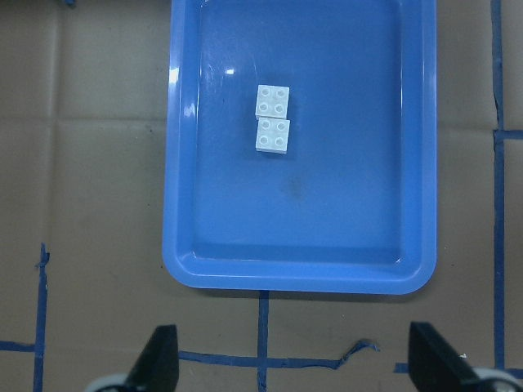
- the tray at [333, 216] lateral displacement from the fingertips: right 6.0 centimetres
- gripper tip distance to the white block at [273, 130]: 25.7 centimetres
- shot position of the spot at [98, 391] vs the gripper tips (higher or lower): lower
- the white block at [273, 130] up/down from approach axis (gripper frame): up 9.9 centimetres
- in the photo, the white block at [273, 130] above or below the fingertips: above
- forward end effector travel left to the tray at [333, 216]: 23.8 centimetres
